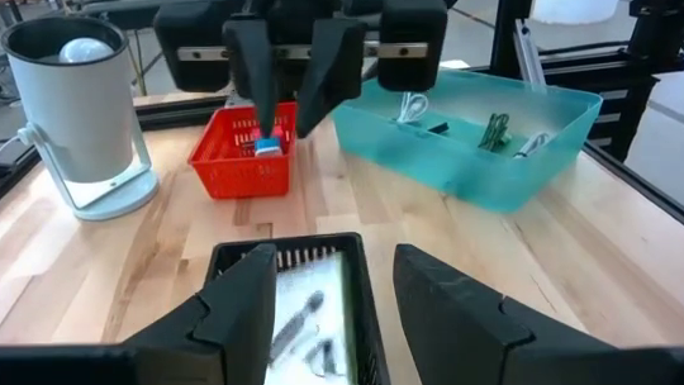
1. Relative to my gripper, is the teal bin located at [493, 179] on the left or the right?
Right, that's it.
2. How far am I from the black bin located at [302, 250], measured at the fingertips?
I estimate 20.1cm.
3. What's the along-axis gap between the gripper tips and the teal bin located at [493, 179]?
26.3cm from the fingertips.
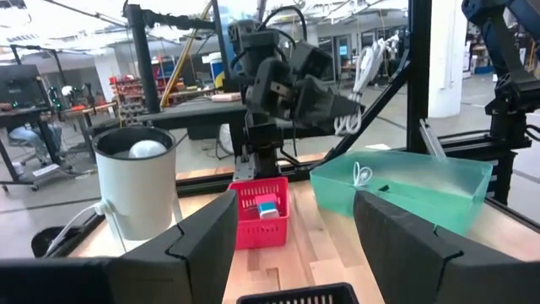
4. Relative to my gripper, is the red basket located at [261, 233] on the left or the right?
Left, that's it.
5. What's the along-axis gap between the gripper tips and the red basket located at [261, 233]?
24.7cm from the fingertips.
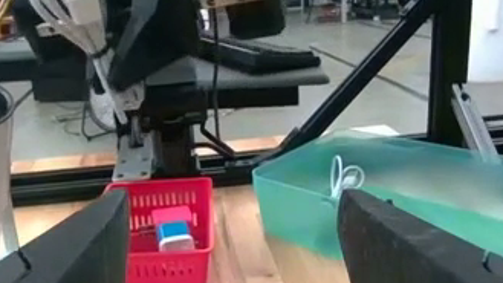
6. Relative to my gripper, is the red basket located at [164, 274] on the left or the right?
Left, that's it.
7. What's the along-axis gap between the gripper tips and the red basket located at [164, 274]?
24.4cm from the fingertips.
